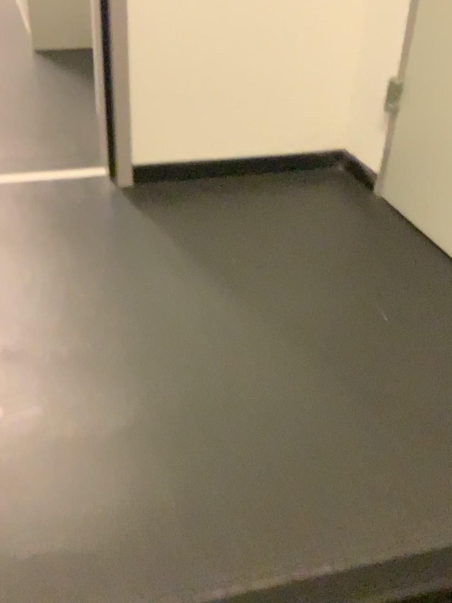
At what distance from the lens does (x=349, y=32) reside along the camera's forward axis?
178cm

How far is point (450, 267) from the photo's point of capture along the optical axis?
1.54 metres

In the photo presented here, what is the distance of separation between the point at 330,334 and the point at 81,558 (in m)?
0.62

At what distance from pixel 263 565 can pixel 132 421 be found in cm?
32

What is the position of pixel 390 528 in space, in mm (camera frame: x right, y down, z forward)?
(215, 297, 929)

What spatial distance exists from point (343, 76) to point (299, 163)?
239 millimetres

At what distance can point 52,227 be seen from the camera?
161 centimetres

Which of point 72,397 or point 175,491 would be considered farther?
point 72,397

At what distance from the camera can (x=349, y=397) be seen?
115 centimetres

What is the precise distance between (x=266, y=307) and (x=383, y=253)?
0.36 metres

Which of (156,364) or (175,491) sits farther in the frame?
(156,364)

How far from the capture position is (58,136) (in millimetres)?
2083

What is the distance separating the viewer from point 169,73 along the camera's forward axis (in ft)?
5.57

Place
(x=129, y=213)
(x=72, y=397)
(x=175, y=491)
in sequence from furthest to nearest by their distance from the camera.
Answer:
(x=129, y=213) > (x=72, y=397) > (x=175, y=491)

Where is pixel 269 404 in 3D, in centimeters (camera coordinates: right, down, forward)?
(7, 16, 113)

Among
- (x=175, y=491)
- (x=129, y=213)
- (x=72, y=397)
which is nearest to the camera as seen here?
(x=175, y=491)

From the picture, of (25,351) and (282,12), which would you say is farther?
(282,12)

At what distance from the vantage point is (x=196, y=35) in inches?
65.9

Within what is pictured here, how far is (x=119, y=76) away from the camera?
5.44 feet

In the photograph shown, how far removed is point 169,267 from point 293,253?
272 mm

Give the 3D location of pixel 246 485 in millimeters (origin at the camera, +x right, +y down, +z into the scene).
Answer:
(28, 253, 982)

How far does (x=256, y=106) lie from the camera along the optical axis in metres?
1.81

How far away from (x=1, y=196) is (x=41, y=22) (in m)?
1.45
